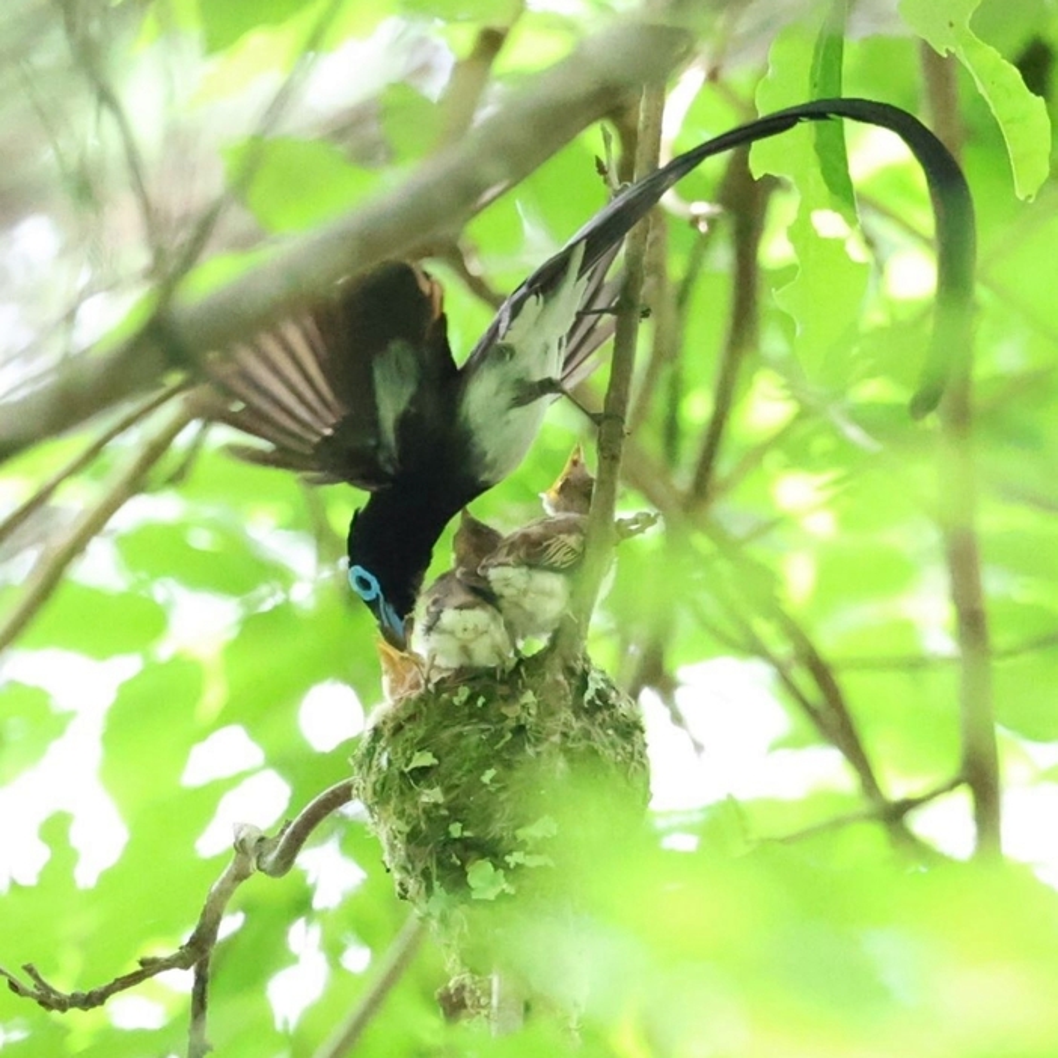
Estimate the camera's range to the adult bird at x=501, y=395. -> 68.6 centimetres.
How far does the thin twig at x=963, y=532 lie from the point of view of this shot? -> 62.1 centimetres.
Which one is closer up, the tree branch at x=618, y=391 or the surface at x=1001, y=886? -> The surface at x=1001, y=886.
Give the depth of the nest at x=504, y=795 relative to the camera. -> 61.5 centimetres.
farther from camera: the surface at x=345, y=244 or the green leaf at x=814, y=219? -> The green leaf at x=814, y=219.
